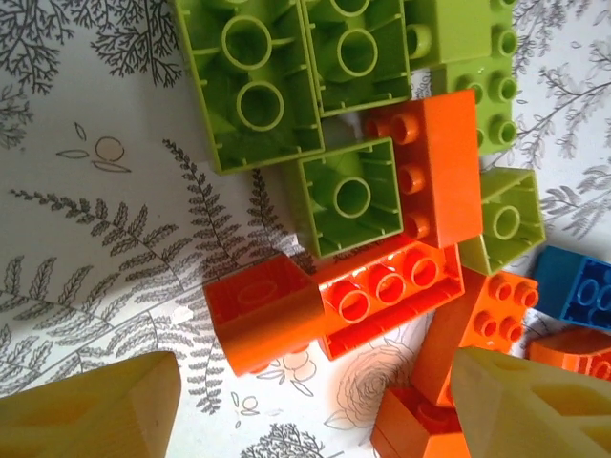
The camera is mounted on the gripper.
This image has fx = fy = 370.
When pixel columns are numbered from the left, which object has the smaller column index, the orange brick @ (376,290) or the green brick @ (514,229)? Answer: the orange brick
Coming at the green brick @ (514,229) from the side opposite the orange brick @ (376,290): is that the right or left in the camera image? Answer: right
